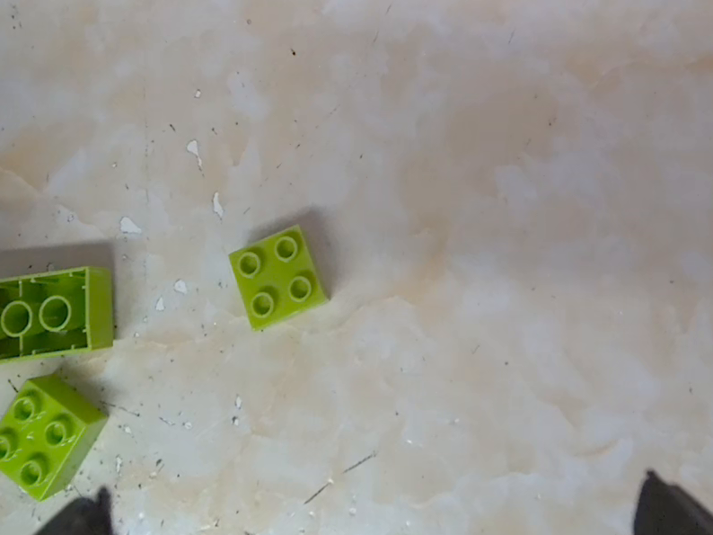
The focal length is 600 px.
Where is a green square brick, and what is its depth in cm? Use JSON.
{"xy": [37, 446], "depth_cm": 24.1}
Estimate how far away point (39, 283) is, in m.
0.258
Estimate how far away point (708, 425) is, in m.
0.245
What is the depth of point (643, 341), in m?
0.253
